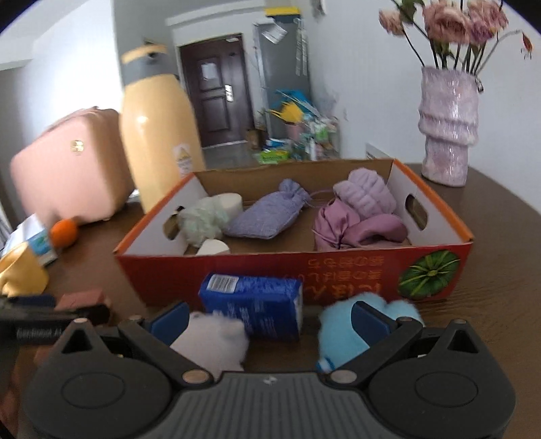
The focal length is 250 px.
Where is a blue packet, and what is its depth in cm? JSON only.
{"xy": [267, 304], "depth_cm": 17.4}
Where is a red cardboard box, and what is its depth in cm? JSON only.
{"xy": [423, 270], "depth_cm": 18.1}
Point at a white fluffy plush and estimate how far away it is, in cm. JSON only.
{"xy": [215, 342], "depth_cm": 15.6}
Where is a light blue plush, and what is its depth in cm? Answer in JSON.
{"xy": [340, 343], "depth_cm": 15.6}
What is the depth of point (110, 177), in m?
0.41
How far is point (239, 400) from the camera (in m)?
0.05
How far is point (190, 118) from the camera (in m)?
0.38
